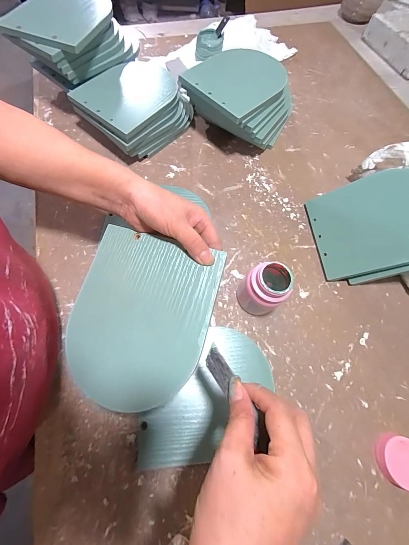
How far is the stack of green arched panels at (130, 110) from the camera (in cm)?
51.6
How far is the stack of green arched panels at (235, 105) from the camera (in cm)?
50.7
